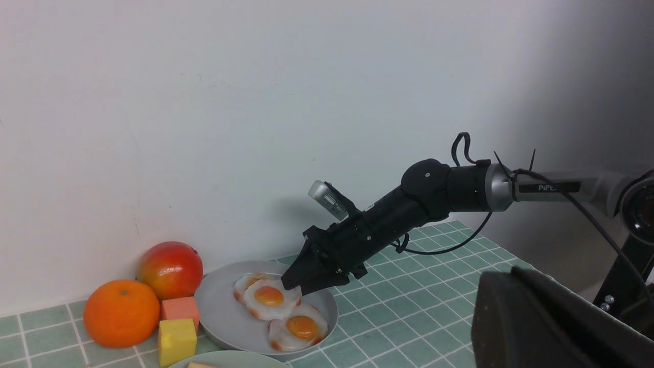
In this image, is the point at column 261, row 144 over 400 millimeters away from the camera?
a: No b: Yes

b

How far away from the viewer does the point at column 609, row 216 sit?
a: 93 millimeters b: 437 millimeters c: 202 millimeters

b

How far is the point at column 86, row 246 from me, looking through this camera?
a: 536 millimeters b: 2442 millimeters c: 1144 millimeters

a

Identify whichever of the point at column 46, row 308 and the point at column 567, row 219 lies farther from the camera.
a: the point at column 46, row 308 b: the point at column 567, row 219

b

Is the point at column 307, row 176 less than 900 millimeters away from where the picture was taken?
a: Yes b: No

a

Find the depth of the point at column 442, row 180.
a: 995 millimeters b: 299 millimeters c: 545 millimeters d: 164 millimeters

c

